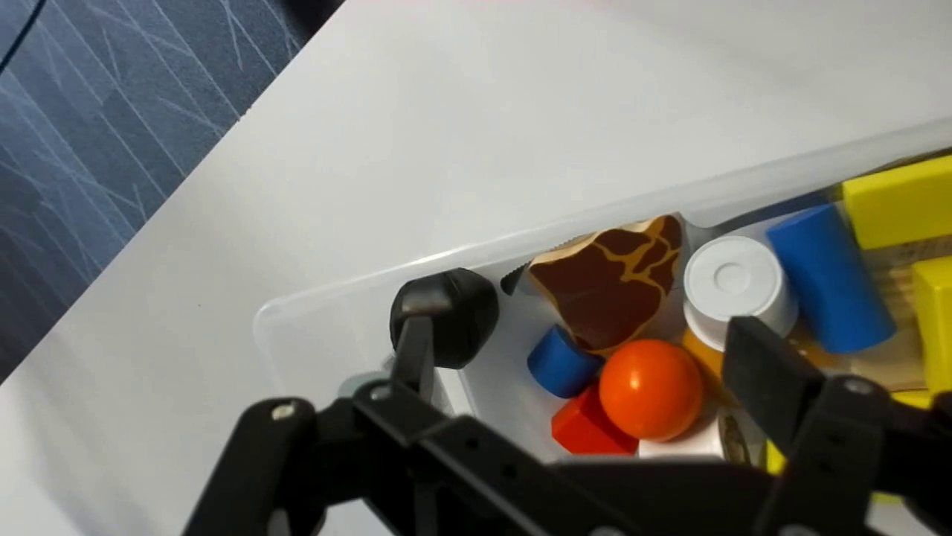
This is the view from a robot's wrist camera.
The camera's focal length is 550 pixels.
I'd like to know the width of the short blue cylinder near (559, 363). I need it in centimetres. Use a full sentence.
In reality, the short blue cylinder near (559, 363) is 3.5 cm wide.
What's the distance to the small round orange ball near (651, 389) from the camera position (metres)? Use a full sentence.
From the lens, the small round orange ball near (651, 389) is about 0.262 m away.
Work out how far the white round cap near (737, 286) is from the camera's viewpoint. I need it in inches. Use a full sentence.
In this image, the depth of the white round cap near (737, 286) is roughly 8.8 in.
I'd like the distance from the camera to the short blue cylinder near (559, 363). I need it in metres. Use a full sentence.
Looking through the camera, the short blue cylinder near (559, 363) is about 0.302 m away.
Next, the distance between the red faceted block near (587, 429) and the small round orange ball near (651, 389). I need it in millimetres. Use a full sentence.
The distance separating the red faceted block near (587, 429) and the small round orange ball near (651, 389) is roughly 48 mm.
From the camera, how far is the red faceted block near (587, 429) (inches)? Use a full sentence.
In camera coordinates, the red faceted block near (587, 429) has a depth of 11.5 in.
